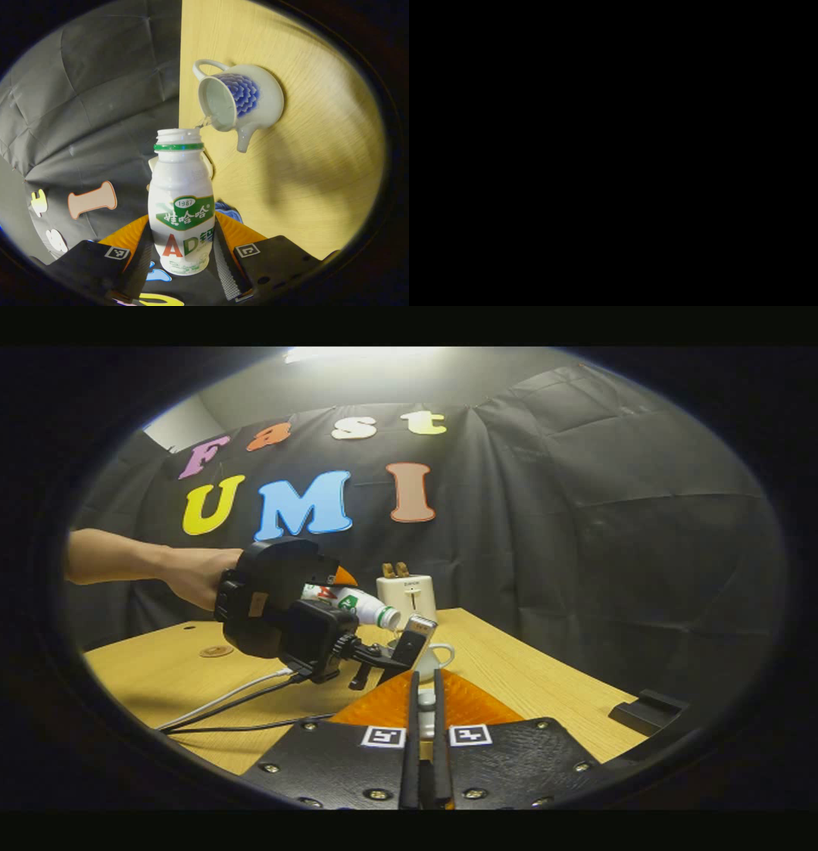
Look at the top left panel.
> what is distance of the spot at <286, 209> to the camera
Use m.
Approximately 0.216 m.
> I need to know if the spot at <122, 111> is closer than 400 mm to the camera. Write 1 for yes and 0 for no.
0
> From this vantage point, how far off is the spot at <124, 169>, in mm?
About 589 mm.
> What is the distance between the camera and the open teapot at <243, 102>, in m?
It's roughly 0.121 m from the lens.
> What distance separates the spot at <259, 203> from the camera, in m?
0.295 m from the camera.
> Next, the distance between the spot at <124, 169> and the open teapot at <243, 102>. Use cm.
Roughly 65.4 cm in a straight line.
